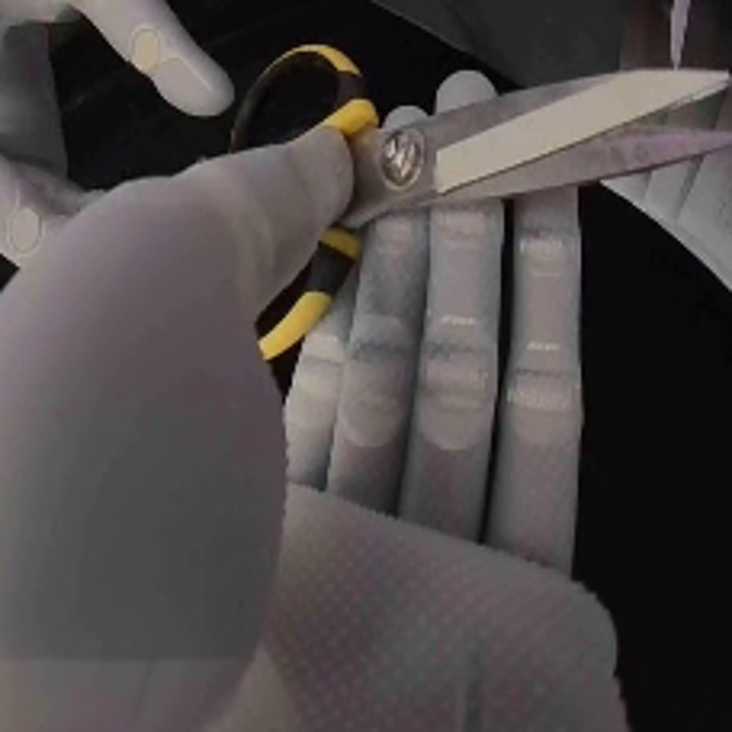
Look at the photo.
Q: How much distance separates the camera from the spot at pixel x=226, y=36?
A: 97.7 centimetres
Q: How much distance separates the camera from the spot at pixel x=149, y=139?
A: 82.8 centimetres
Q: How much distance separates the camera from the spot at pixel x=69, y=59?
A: 86.0 centimetres
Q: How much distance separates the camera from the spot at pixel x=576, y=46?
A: 20.9 centimetres
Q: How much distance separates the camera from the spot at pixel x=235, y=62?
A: 88.4 centimetres
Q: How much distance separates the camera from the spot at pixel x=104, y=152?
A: 84.5 centimetres
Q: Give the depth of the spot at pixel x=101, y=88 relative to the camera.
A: 91.4 centimetres
